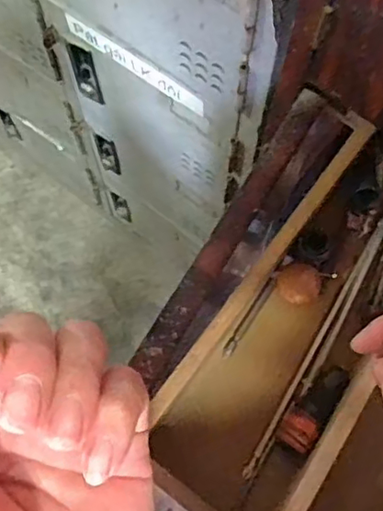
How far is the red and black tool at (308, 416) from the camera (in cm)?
45.7
